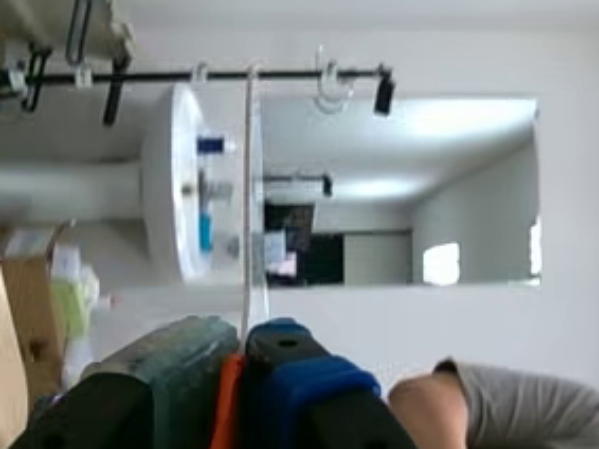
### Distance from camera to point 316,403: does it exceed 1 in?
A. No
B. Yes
B

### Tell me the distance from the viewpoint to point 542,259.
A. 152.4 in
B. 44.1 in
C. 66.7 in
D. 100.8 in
D

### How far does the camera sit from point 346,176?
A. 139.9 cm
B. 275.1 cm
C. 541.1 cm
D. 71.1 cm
B

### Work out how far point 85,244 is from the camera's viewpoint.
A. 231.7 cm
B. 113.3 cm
A

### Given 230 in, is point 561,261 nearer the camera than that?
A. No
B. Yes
B

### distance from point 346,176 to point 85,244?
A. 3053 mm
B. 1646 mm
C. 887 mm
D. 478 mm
C

